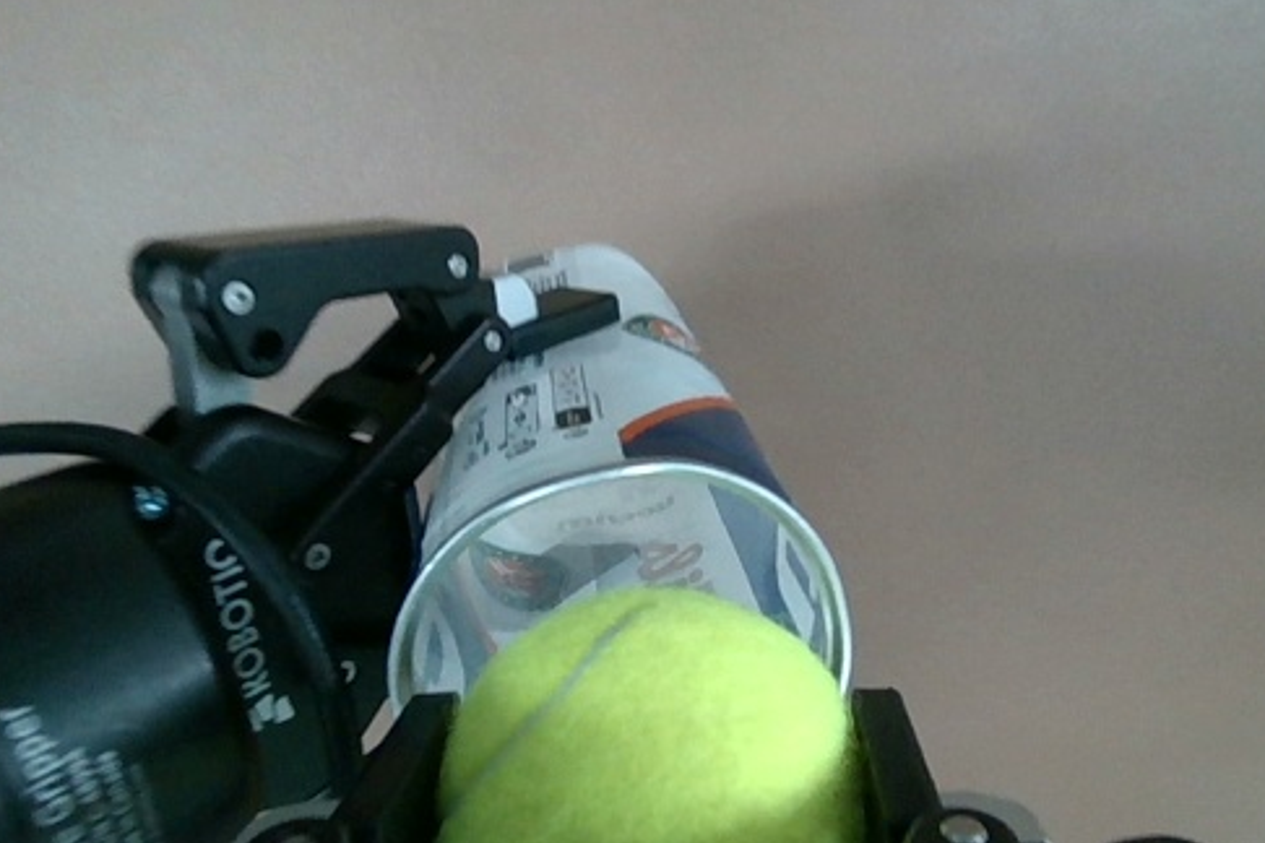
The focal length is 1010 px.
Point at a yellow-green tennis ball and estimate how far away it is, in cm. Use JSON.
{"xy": [649, 789], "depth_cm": 12.1}
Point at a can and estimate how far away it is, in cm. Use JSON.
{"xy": [602, 467], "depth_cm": 15.8}
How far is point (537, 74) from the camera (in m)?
0.402
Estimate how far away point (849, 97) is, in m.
0.390
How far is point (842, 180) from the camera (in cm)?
39.8
